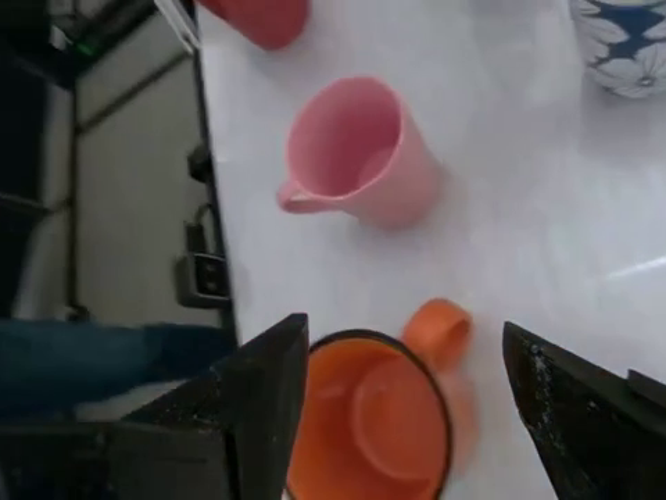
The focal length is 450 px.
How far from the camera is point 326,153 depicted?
340 mm

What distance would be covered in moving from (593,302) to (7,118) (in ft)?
9.88

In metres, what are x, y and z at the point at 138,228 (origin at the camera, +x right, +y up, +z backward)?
(-0.842, 0.093, -1.988)

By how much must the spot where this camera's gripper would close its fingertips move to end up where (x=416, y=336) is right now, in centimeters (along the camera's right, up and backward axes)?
(3.2, -3.0, -14.7)

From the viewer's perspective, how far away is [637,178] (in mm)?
282

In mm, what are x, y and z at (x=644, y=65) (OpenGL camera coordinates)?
(180, 106, -249)

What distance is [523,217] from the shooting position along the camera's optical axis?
1.036 ft

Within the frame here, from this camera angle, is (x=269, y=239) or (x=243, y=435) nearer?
(x=243, y=435)

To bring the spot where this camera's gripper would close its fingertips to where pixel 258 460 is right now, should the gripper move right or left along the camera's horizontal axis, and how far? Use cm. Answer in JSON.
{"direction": "left", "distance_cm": 2.8}

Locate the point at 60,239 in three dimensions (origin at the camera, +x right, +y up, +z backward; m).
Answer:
(-1.375, 0.053, -2.329)

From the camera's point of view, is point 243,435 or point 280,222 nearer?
point 243,435

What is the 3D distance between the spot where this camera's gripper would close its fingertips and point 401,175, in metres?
0.19

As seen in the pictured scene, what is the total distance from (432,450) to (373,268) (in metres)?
0.14

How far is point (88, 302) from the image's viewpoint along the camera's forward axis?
6.824ft

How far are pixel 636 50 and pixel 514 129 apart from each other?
0.339ft

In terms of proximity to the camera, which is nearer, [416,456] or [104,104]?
[416,456]

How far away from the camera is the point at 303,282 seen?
0.41 m

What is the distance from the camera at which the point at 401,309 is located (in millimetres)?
351

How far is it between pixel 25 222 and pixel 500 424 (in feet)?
9.06

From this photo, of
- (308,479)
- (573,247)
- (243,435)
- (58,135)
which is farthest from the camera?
(58,135)

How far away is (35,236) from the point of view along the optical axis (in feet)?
8.08

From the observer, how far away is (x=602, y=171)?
29.4 cm

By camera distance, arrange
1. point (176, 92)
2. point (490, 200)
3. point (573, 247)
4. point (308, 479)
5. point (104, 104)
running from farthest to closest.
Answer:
point (104, 104) → point (176, 92) → point (490, 200) → point (573, 247) → point (308, 479)

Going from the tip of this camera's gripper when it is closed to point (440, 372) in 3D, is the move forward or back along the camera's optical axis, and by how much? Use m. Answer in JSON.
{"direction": "forward", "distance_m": 0.184}

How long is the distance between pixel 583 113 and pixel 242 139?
1.072 ft

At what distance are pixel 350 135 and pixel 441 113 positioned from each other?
8.4cm

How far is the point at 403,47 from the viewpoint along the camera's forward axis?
403 mm
